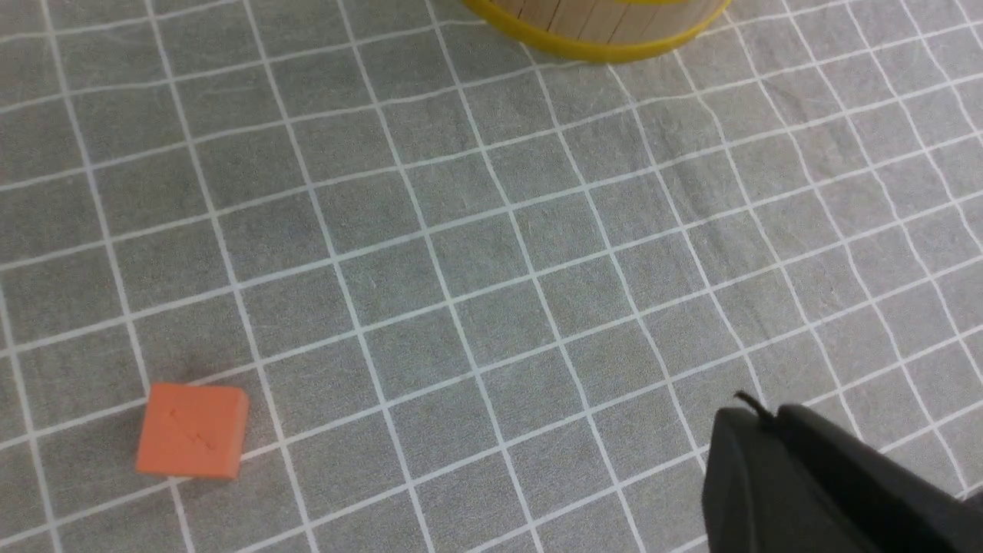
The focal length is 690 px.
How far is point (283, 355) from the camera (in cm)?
33.1
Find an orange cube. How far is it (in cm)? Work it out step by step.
Location: (193, 435)
Edges: (187, 475), (197, 386)
Apparent span = sqrt((197 - 187)**2 + (475 - 386)**2) = 90 px
Real span ~ 3.5 cm
Depth = focal length * real span / apparent span = 690 * 3.5 / 90 = 26.8 cm
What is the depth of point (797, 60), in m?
0.474
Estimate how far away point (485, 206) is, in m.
0.381
